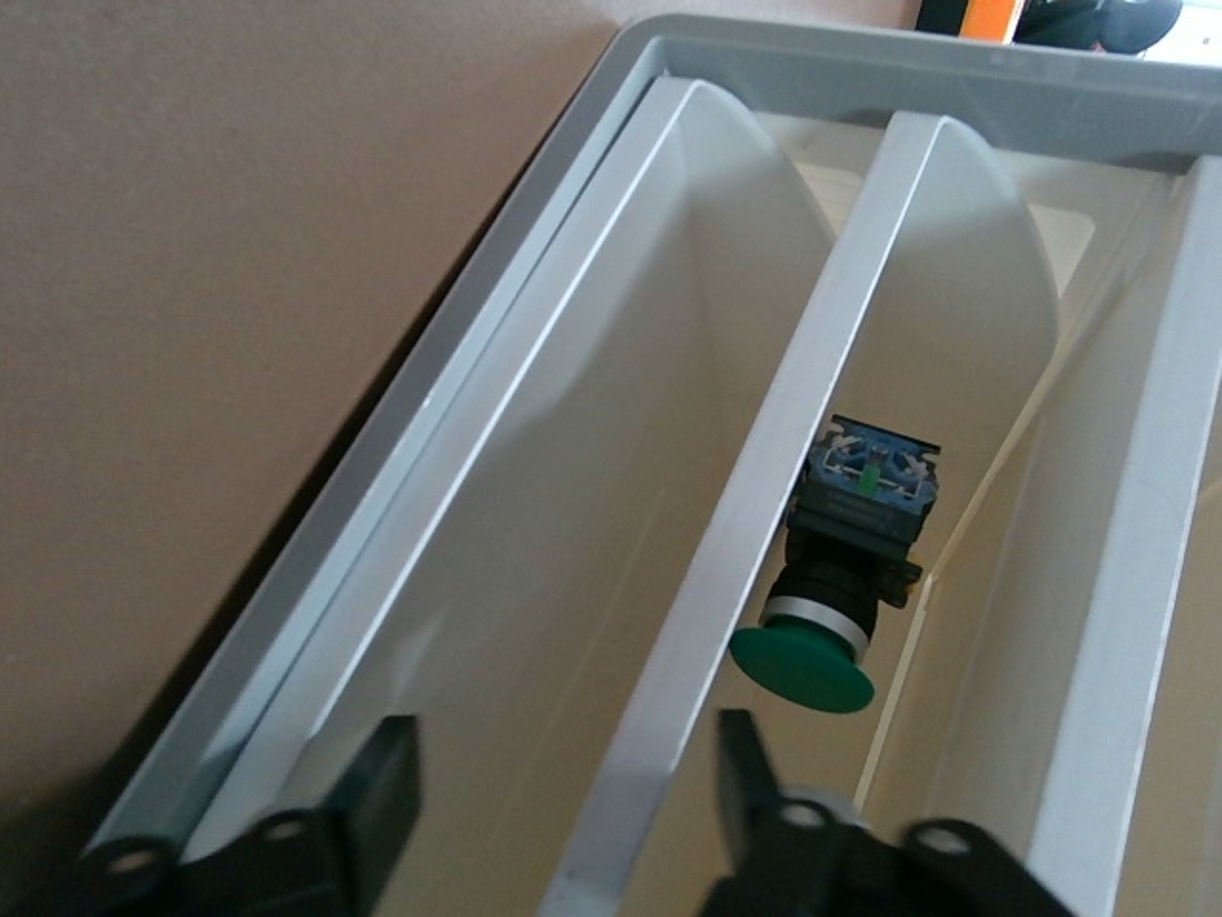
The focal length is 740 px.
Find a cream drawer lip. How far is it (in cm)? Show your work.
Location: (764, 497)
Edge pixels: (717, 506), (775, 530)
Span in the image = sqrt((775 - 717)**2 + (530 - 506)**2) = 63 px
Actual span ~ 1.2 cm
Distance from the camera = focal length * actual span / span in the image = 740 * 1.2 / 63 = 14.1 cm
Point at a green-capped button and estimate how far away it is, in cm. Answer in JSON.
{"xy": [821, 640], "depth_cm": 18.3}
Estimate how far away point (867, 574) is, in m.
0.196
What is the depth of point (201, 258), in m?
0.118
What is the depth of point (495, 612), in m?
0.193
